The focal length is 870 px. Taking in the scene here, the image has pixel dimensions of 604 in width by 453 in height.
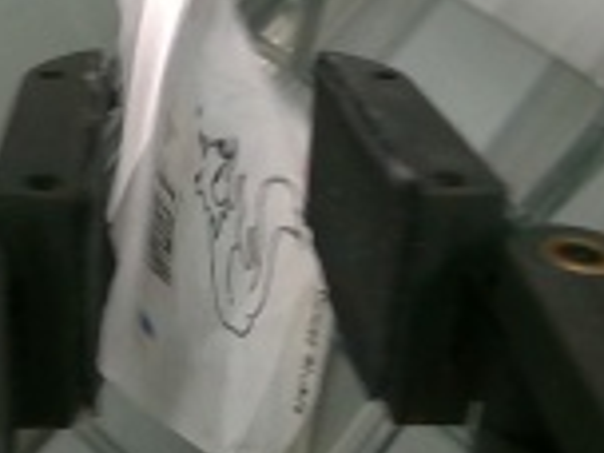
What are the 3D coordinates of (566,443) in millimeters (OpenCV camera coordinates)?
(18, 15, 68)

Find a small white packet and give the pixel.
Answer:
(204,196)

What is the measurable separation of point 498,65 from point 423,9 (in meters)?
0.023

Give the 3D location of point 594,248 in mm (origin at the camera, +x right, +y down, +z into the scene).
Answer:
(25, 2, 81)

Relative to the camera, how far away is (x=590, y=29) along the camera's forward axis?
0.210 meters

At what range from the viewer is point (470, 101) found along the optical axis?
0.215 metres

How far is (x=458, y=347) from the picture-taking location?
0.289 feet

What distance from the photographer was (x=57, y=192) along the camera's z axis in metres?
0.075

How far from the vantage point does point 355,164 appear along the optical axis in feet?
0.305

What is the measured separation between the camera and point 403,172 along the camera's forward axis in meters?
0.083

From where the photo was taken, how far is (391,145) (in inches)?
3.46

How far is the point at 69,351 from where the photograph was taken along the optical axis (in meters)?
0.080
